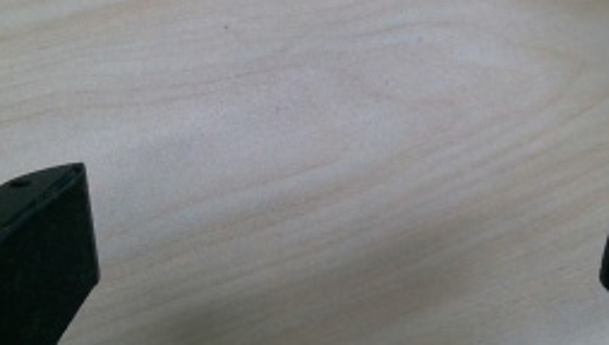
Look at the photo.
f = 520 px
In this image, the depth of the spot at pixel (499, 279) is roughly 126 mm.
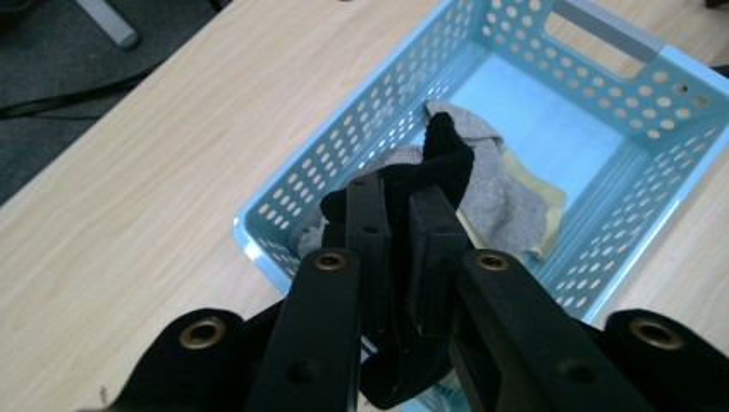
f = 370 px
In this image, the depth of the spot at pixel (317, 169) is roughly 292 mm.
